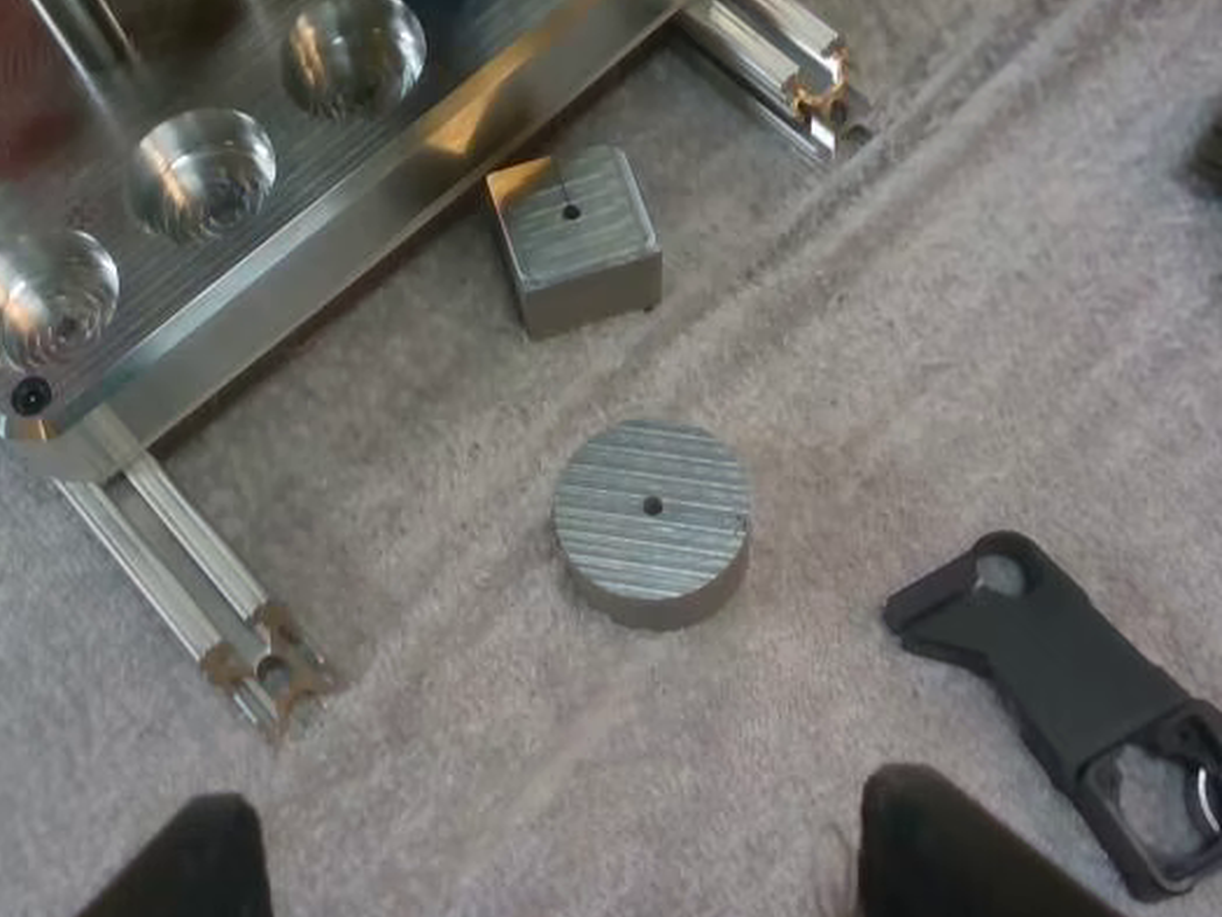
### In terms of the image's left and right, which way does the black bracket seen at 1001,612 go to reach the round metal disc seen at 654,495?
left

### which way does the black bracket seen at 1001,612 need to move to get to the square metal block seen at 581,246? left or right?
left

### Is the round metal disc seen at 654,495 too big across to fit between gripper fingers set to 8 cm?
no

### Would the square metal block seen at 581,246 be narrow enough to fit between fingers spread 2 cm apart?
no

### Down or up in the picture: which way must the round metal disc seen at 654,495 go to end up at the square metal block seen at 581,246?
up

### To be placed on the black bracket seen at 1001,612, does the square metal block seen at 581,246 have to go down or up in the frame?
down

